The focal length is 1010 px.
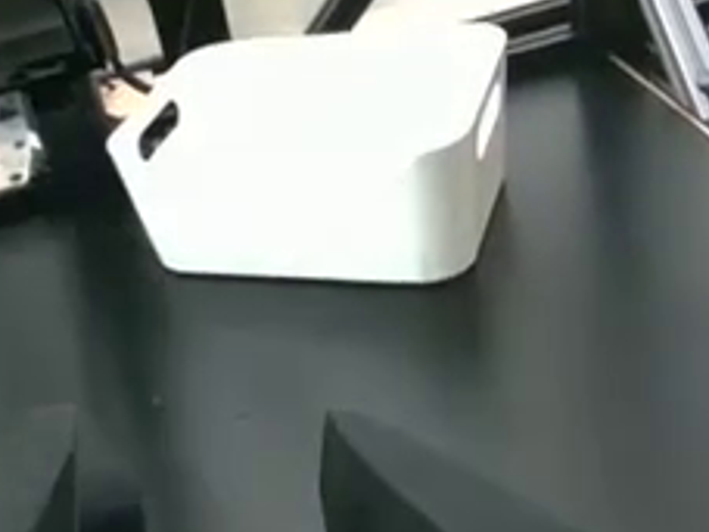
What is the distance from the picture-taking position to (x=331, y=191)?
500 millimetres

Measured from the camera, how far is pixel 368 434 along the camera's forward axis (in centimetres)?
10.0

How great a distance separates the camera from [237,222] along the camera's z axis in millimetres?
528

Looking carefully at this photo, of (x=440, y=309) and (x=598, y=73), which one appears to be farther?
(x=598, y=73)

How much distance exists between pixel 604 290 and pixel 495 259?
5.5cm

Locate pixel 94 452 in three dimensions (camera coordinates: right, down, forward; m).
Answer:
(-0.121, 0.088, 0.457)

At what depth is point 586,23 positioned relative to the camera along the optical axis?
699 millimetres

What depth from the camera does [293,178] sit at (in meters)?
0.50

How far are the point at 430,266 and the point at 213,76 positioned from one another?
0.20 metres

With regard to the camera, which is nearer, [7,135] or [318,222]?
[318,222]

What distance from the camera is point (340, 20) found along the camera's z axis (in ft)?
2.16

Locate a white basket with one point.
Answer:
(318, 157)

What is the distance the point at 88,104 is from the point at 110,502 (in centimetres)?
42.4

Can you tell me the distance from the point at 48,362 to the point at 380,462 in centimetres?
45.7

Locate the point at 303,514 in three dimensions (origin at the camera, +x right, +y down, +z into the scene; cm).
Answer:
(-2.2, 10.1, 41.5)

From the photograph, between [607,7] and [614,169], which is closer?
[614,169]

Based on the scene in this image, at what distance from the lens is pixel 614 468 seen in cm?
41.8

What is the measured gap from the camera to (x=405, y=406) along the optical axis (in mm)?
460
